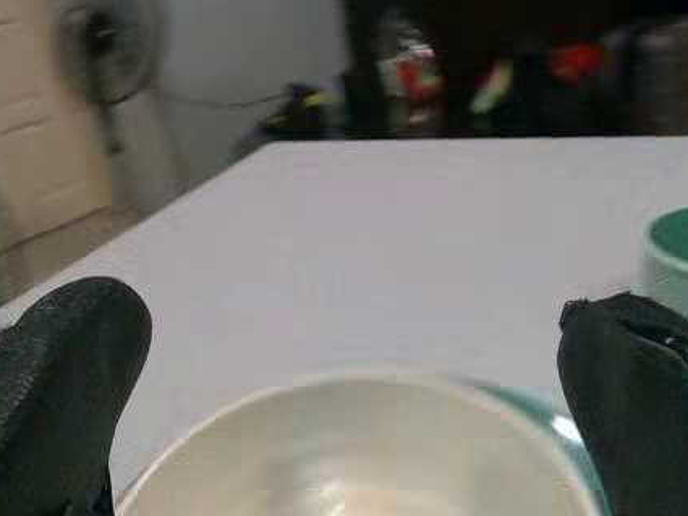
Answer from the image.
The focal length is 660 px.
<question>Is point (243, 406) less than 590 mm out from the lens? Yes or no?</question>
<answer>Yes</answer>
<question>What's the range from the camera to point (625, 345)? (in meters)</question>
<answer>Roughly 0.083 m.</answer>
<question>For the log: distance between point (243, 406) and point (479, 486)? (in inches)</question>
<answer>3.6 in</answer>
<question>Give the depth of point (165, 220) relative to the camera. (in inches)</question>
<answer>About 27.1 in from the camera.</answer>
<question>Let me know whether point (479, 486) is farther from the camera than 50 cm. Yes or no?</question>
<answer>No</answer>
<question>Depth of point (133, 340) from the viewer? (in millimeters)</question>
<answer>96 mm.</answer>
